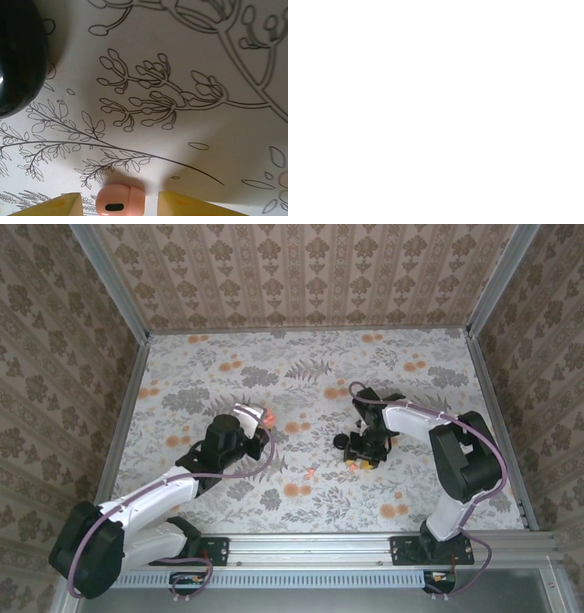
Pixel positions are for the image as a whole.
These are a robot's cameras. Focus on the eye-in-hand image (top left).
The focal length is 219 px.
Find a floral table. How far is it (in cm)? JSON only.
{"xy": [205, 68], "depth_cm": 5.9}
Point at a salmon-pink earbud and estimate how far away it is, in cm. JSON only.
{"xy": [120, 201], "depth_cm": 9.1}
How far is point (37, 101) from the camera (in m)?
0.082
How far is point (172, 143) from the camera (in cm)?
7.8
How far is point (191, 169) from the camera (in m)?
0.083
